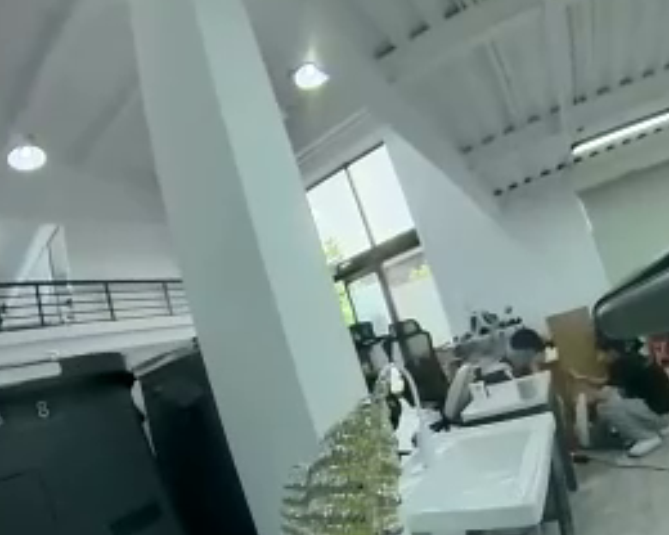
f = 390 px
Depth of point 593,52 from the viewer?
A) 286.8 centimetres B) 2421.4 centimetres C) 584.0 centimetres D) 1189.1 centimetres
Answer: A
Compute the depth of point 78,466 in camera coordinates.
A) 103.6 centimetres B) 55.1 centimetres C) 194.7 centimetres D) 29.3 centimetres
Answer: B
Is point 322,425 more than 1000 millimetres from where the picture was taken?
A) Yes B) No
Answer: B
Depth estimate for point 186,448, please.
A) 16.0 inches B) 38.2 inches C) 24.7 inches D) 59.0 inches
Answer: B
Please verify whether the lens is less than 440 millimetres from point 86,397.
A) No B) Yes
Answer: A
